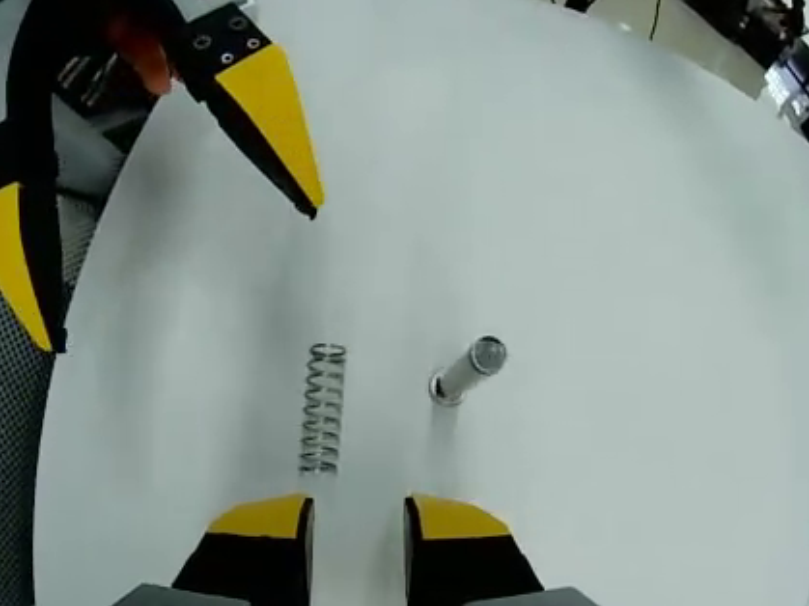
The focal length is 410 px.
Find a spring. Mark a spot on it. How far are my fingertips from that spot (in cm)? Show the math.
Where the fingertips would meet: at (357, 510), depth ≈ 12.5 cm
Spring: at (325, 367), depth ≈ 17.3 cm
Forward = object depth - fingertip depth = 17.3 - 12.5 = 4.8 cm
Right of the fingertips ≈ -1.2 cm
Down from the fingertips ≈ -4.3 cm
Straight-line distance = √(forward² + right² + down²) = √(4.8² + (-1.2)² + (-4.3)²) = 6.6 cm
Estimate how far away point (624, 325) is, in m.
0.18
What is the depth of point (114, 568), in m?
0.14
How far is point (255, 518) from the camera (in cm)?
9.1
